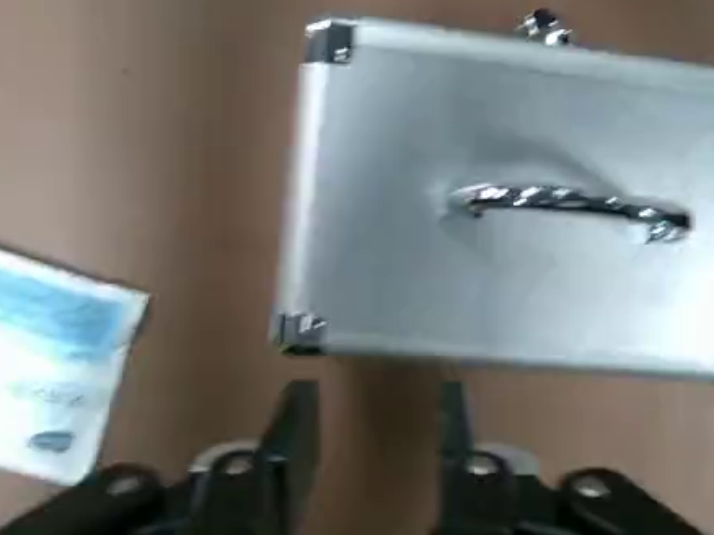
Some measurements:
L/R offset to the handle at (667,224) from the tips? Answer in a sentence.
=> The lateral offset of the handle from the gripper fingertips is 12.5 cm right.
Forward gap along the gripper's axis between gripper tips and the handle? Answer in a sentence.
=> The along-axis distance from the fingertips to the handle works out to 14.4 cm.
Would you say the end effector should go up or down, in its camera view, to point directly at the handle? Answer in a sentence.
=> Aiming the end effector at the handle requires, in the camera image, a move up.
